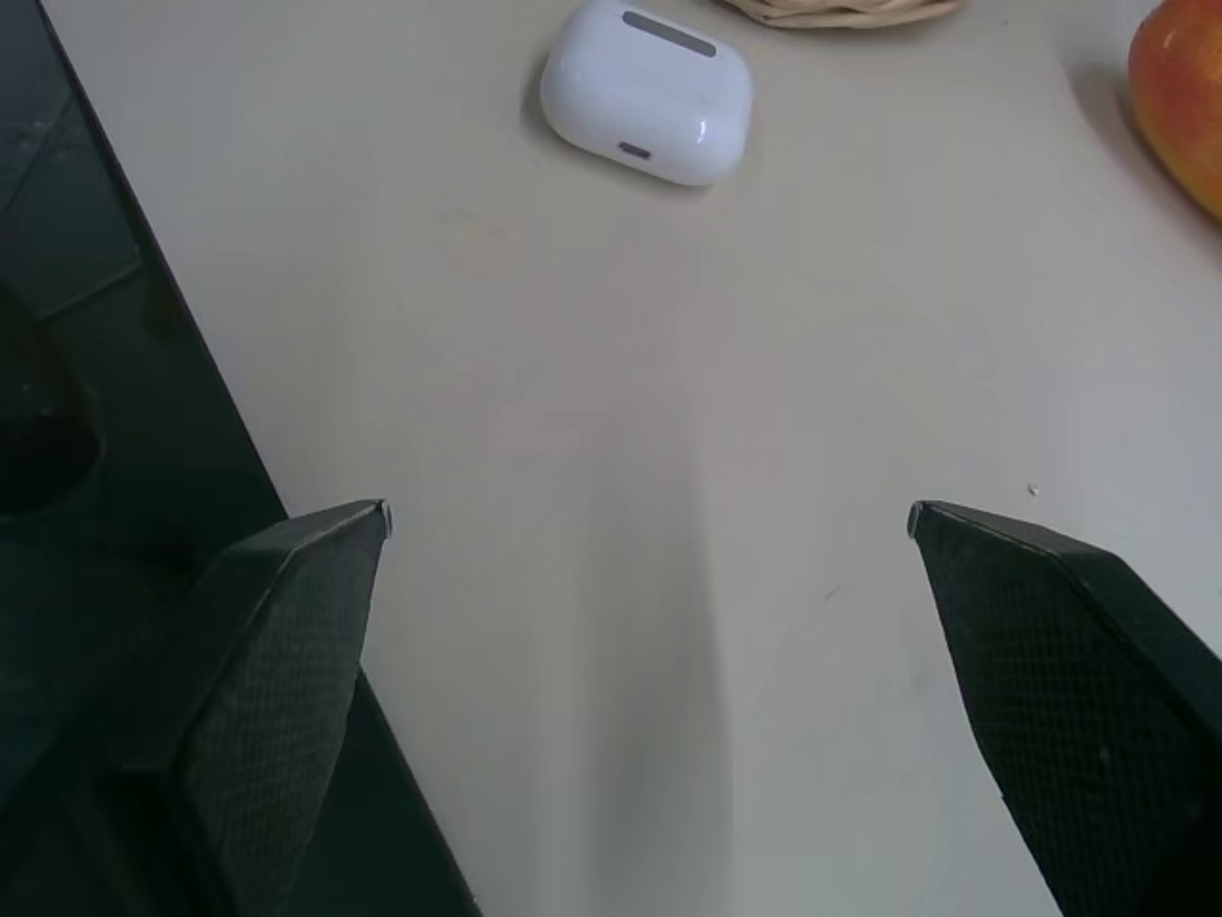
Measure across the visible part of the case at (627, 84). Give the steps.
True size ≈ 5.8 cm
Opposite edges: (549, 51), (747, 135)
Apparent size = √((747 − 549)² + (135 − 51)²) = 215 px
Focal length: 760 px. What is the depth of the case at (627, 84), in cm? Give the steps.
Depth = focal length × true size ÷ apparent size = 760 × 5.8 ÷ 215 = 20.5 cm
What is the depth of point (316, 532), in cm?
8.0
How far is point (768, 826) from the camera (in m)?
0.140
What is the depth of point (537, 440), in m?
0.166
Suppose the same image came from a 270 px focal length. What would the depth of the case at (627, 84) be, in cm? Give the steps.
Depth = focal length × true size ÷ apparent size = 270 × 5.8 ÷ 215 = 7.3 cm
